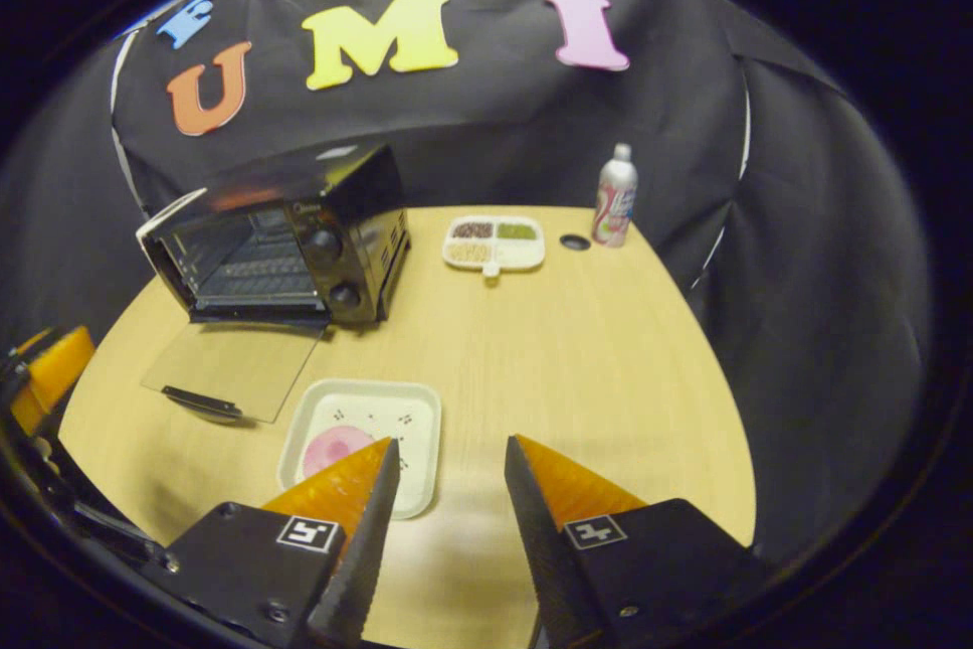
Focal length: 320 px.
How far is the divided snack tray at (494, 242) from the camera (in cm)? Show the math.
Actual size ≈ 15.7 cm
Opposite edges: (443, 245), (544, 248)
Apparent size = √((544 - 443)² + (248 - 245)²) = 101 px
Depth = focal length × actual size / apparent size = 320 × 15.7 / 101 = 49.7 cm
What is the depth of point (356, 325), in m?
0.403
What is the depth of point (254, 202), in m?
0.270
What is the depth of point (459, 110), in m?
0.554
